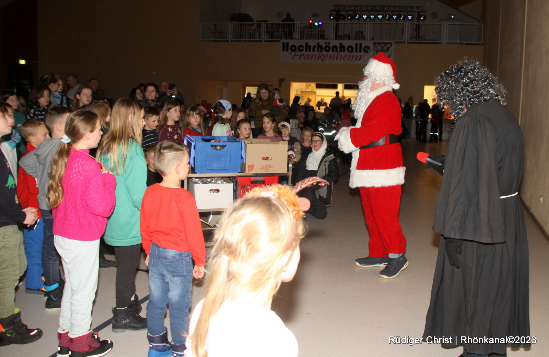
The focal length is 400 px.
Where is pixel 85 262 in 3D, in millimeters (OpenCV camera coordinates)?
(-1134, 508, 2377)

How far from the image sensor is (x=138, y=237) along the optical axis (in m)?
2.71

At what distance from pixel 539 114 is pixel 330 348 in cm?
474

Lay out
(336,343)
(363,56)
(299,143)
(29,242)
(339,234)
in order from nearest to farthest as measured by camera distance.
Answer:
(336,343) → (29,242) → (339,234) → (299,143) → (363,56)

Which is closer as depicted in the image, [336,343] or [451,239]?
[451,239]

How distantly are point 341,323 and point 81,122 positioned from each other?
2.25 meters

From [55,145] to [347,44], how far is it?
48.1ft

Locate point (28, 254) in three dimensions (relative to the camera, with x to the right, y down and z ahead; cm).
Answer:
(-205, 63, 329)

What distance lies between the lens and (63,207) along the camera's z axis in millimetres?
2377

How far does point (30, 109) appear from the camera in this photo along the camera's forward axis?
4.77 meters

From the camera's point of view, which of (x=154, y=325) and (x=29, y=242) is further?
(x=29, y=242)

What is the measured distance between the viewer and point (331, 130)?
1084 centimetres

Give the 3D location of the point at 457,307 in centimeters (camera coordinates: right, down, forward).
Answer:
(108, 76, 233)

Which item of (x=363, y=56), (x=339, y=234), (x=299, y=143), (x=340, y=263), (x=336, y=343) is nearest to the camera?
(x=336, y=343)

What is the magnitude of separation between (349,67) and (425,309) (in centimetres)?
1419

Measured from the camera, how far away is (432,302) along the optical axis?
8.00 feet

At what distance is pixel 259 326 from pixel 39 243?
9.55 ft

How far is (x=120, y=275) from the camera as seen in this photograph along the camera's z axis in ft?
8.96

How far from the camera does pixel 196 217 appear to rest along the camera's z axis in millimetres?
2271

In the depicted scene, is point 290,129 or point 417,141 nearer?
point 290,129

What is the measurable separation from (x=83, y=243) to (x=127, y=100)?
3.39ft

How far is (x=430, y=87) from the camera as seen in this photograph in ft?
54.6

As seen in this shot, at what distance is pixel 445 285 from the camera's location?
2357 mm
